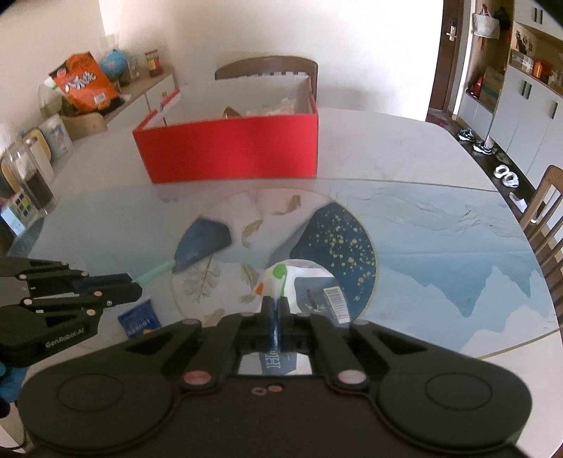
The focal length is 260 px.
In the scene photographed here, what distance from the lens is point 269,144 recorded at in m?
0.346

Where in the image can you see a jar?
[33, 175]

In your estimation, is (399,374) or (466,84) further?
(466,84)

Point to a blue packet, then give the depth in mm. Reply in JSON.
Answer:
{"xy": [138, 321], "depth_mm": 237}

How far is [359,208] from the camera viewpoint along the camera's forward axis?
347 millimetres

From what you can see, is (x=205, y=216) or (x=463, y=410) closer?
(x=463, y=410)

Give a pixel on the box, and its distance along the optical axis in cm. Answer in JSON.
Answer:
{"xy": [234, 148], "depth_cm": 35.2}

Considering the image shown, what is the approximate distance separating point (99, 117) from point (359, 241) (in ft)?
2.641

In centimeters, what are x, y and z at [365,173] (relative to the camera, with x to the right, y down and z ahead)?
(14.3, -10.9, 39.5)

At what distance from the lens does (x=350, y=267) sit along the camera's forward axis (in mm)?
286

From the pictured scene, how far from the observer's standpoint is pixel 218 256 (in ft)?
1.005

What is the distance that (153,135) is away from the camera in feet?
1.089

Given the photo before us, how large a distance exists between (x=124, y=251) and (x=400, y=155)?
487 millimetres

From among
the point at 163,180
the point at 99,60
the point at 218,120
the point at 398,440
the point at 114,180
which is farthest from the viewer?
the point at 99,60

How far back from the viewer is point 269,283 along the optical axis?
0.148 m

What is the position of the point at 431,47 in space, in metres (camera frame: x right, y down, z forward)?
(0.727, -0.905, 0.805)

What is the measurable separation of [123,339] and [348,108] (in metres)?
1.297

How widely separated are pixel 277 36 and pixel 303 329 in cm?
122.1

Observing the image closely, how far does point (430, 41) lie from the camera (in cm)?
78.1

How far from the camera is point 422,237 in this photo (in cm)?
30.9
